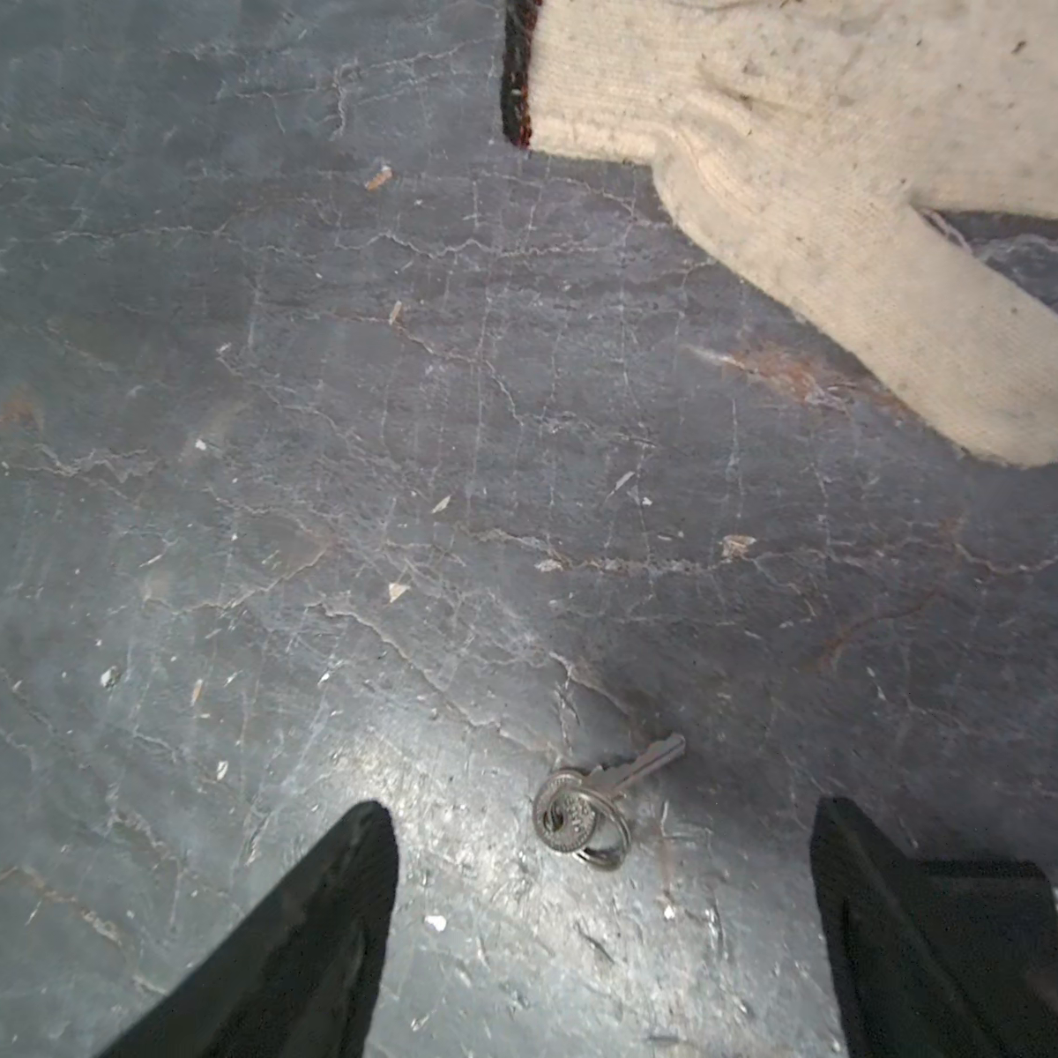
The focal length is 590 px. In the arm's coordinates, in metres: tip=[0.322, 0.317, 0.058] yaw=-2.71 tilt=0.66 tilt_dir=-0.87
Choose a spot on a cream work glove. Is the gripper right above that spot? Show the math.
Cream work glove: pixel (808, 119)
Where the gripper would land: (638, 771)
Error right in the image ≈ 0.045 m
Error up in the image ≈ 0.142 m
Image right, in the arm's axes = (cos(yaw), sin(yaw)) = (cos(-2.71), sin(-2.71)) = (-0.908, -0.418)
Image up, in the arm's axes = (-sin(yaw), cos(yaw)) = (0.418, -0.908)
Move = error right * image right + error up * image up = 0.045 * (-0.908, -0.418) + 0.142 * (0.418, -0.908) = (0.018, -0.148) m
Goal = tip + move = (0.322, 0.317) + (0.018, -0.148) = (0.340, 0.169) m
Length of the move = sqrt(0.018^2 + (-0.148)^2) = 0.149 m
Lined up (within 0.02 m)? 0.149 >= 0.02, so no
